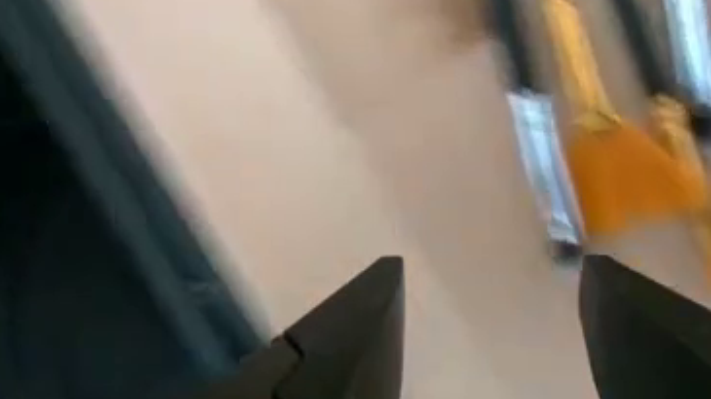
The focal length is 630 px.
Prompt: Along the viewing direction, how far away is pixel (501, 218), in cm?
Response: 13.2 centimetres

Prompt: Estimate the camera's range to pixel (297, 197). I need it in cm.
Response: 14.9 centimetres

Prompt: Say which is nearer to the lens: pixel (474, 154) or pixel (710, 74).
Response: pixel (710, 74)

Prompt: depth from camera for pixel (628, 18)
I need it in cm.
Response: 11.5 centimetres

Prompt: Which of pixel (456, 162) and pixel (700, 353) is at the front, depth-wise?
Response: pixel (700, 353)

